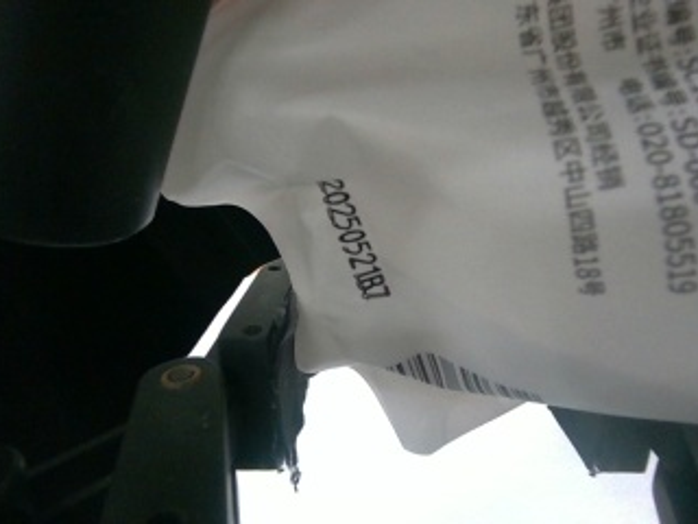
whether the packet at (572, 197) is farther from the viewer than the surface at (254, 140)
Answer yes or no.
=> no
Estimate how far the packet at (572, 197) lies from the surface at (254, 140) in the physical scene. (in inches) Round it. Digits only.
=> 2
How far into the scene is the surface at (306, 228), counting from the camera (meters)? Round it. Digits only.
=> 0.08
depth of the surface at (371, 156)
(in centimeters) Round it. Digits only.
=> 7
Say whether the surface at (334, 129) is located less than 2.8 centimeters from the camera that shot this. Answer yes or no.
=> no
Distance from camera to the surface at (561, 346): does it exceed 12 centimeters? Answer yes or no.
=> no
